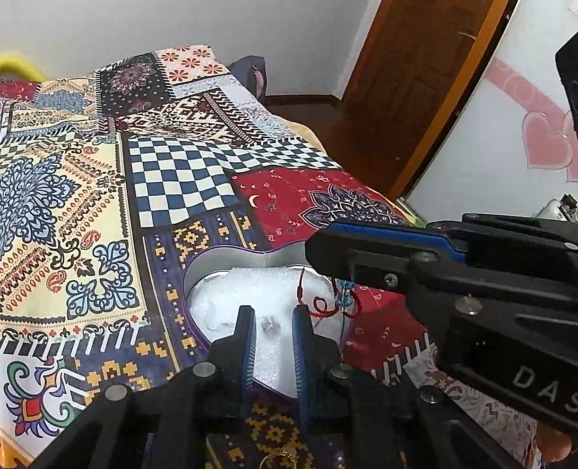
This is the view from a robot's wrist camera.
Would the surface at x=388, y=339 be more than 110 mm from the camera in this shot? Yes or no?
Yes.
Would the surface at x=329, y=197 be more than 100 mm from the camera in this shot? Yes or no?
Yes.
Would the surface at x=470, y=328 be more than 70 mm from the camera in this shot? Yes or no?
No.
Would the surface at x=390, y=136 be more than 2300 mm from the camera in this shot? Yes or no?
No.
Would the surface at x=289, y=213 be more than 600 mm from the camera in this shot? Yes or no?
No.
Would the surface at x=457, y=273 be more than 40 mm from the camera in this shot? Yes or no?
Yes.
